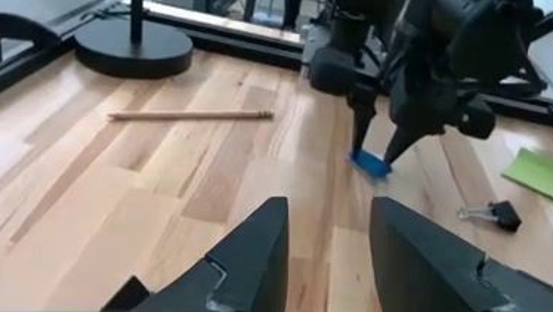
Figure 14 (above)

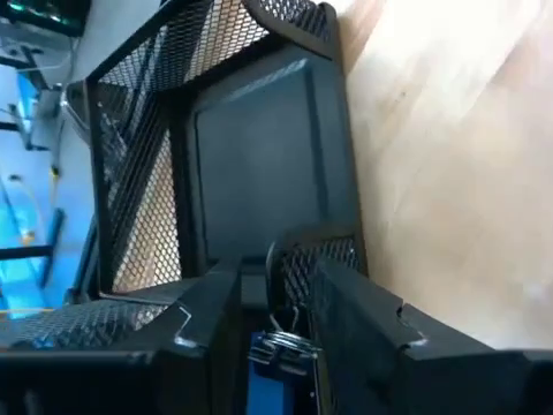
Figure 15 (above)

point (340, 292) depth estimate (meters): 0.082
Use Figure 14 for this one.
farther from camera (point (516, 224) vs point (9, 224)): point (516, 224)
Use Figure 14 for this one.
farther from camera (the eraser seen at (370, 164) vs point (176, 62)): point (176, 62)
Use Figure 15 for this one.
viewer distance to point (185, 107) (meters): 0.196
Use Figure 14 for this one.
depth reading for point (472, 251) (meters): 0.076
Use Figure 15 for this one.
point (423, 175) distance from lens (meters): 0.120
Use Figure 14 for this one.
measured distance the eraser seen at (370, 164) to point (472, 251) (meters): 0.440
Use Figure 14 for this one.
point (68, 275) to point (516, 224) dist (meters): 0.394
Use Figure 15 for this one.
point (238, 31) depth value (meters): 0.172
